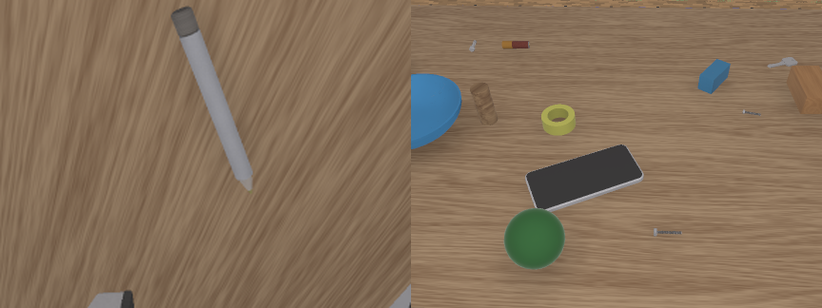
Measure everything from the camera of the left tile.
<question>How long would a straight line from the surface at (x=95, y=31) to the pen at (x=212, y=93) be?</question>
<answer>Approximately 6.2 cm.</answer>
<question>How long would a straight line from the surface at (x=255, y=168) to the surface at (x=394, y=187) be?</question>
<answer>Approximately 8.2 cm.</answer>
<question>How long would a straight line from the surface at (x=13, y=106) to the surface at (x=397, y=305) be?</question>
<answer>Approximately 74.7 cm.</answer>
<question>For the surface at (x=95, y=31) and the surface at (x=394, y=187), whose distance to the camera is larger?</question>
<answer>The surface at (x=394, y=187).</answer>
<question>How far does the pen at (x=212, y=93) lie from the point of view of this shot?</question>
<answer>Approximately 19.1 cm.</answer>
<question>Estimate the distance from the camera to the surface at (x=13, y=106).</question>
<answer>Approximately 20.4 cm.</answer>
